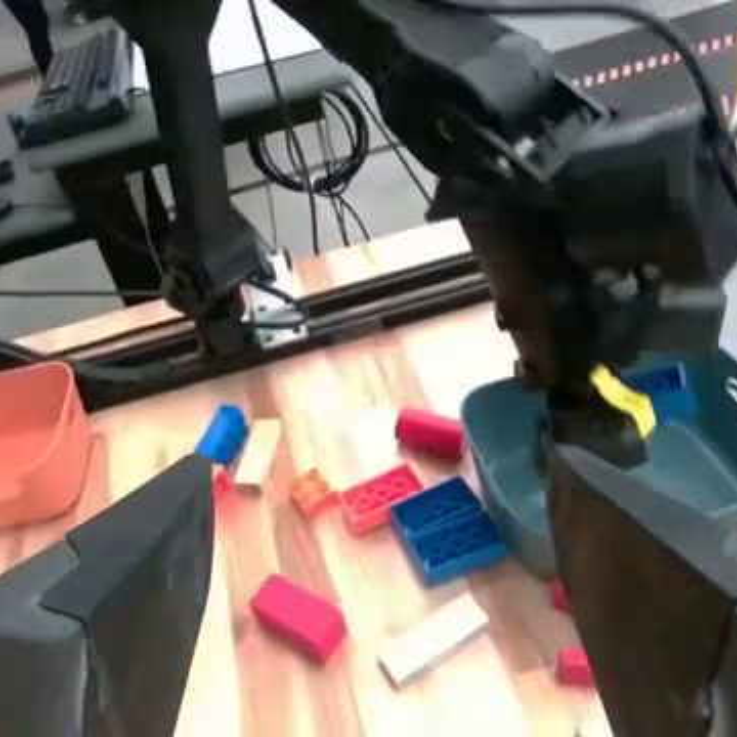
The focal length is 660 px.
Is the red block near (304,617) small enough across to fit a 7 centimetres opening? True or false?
true

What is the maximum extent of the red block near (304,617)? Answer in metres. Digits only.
0.067

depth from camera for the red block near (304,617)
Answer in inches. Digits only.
18.2

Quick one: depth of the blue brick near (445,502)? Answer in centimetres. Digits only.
52.0

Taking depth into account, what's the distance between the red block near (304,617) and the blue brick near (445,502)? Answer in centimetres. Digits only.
14.3

